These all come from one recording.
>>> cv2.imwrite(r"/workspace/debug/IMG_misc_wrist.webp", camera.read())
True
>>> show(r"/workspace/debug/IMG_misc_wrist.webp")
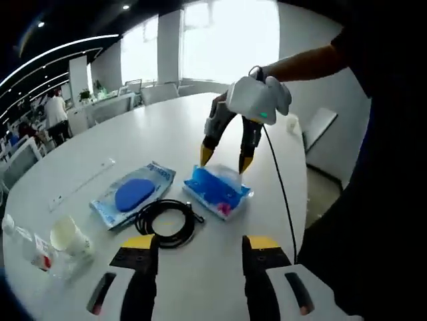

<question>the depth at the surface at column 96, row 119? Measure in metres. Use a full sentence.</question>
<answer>In camera coordinates, the surface at column 96, row 119 has a depth of 0.753 metres.</answer>
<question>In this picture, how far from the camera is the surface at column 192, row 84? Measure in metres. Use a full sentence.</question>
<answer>Measured from the camera, the surface at column 192, row 84 is 2.204 metres away.</answer>
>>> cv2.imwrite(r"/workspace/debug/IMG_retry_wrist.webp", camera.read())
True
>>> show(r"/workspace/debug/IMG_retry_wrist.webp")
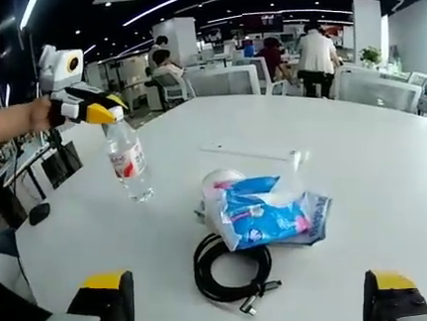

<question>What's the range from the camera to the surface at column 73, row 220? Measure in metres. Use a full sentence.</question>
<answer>From the look of it, the surface at column 73, row 220 is 0.436 metres from the camera.</answer>
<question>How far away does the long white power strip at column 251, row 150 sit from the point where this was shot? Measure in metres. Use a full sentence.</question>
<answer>From the lens, the long white power strip at column 251, row 150 is about 0.548 metres away.</answer>
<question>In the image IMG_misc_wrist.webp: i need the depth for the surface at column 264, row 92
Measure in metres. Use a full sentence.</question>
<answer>The surface at column 264, row 92 appears at a camera distance of 0.165 metres.</answer>
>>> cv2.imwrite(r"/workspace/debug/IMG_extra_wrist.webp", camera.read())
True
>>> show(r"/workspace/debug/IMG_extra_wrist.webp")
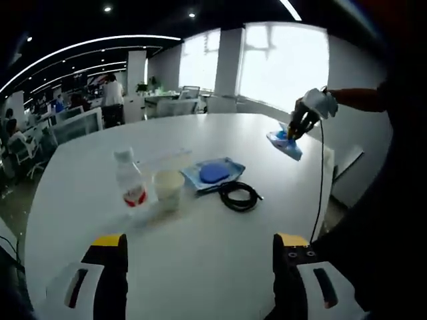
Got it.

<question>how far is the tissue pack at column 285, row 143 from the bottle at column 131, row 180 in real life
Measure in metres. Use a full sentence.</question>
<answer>The vector from the bottle at column 131, row 180 to the tissue pack at column 285, row 143 has a length of 0.392 metres.</answer>
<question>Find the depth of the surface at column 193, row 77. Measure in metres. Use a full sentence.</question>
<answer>In this image, the depth of the surface at column 193, row 77 is roughly 3.383 metres.</answer>
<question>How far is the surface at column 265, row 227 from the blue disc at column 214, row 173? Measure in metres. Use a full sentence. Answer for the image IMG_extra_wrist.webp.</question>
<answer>The blue disc at column 214, row 173 lies at a distance from the surface at column 265, row 227 of about 0.224 metres.</answer>
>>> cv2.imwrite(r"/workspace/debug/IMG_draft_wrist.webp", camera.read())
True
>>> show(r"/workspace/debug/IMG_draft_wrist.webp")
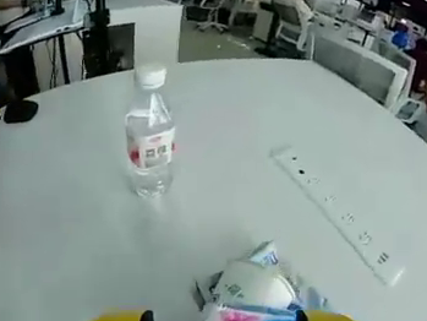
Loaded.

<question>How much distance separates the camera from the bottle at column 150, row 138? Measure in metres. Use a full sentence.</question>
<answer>The camera depth at the bottle at column 150, row 138 is 0.284 metres.</answer>
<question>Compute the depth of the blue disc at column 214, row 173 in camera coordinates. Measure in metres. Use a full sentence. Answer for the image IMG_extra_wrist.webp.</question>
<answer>The image puts the blue disc at column 214, row 173 at a depth of 0.442 metres.</answer>
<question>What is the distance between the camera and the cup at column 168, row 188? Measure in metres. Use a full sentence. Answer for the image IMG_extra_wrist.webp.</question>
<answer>The depth of the cup at column 168, row 188 is 0.283 metres.</answer>
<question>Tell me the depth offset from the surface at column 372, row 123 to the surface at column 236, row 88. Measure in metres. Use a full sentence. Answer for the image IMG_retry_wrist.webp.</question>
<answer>The additional distance from the camera to the surface at column 236, row 88, beyond the surface at column 372, row 123, is 0.561 metres.</answer>
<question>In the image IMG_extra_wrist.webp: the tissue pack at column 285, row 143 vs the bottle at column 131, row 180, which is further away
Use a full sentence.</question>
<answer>Of the tissue pack at column 285, row 143 and the bottle at column 131, row 180, the camera is farther from the tissue pack.</answer>
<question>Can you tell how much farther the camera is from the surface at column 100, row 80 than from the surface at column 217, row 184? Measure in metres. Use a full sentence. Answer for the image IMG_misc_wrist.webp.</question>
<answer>Along the optical axis, the surface at column 100, row 80 lies beyond the surface at column 217, row 184 by 2.840 metres.</answer>
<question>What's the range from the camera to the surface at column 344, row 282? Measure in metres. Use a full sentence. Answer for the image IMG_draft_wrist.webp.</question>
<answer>The camera depth at the surface at column 344, row 282 is 0.286 metres.</answer>
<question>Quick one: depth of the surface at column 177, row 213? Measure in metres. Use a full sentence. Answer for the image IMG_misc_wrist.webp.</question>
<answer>The image puts the surface at column 177, row 213 at a depth of 0.285 metres.</answer>
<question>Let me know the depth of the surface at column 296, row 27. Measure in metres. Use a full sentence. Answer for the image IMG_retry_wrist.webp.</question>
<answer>The surface at column 296, row 27 is at a depth of 3.744 metres.</answer>
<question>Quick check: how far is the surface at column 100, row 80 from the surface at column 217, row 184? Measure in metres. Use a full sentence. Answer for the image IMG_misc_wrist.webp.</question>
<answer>The real-world distance between the surface at column 100, row 80 and the surface at column 217, row 184 is approximately 5.647 metres.</answer>
